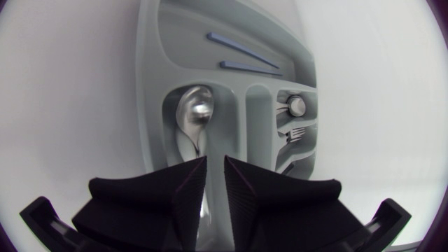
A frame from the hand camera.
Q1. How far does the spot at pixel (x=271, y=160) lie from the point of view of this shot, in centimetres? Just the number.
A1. 15.6

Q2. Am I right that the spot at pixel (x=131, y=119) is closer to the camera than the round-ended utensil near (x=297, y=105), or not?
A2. Yes

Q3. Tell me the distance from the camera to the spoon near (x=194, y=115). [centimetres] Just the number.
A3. 11.6

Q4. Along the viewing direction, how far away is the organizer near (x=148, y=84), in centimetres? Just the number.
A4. 7.6

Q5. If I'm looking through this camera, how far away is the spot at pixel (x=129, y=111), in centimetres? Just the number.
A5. 9.9

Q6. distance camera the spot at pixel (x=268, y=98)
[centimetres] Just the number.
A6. 14.9

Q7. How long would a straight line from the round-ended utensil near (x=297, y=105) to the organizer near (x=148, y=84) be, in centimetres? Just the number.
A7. 30.1

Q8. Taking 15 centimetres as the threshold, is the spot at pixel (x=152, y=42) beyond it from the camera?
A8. No

